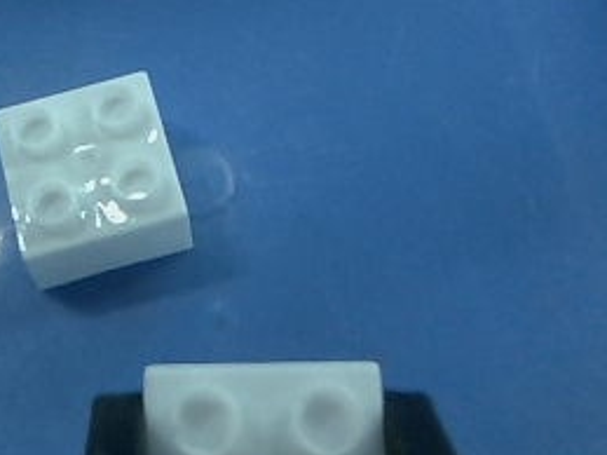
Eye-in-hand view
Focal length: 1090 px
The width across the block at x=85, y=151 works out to 1.3 inches.
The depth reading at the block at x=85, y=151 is 8.2 inches.
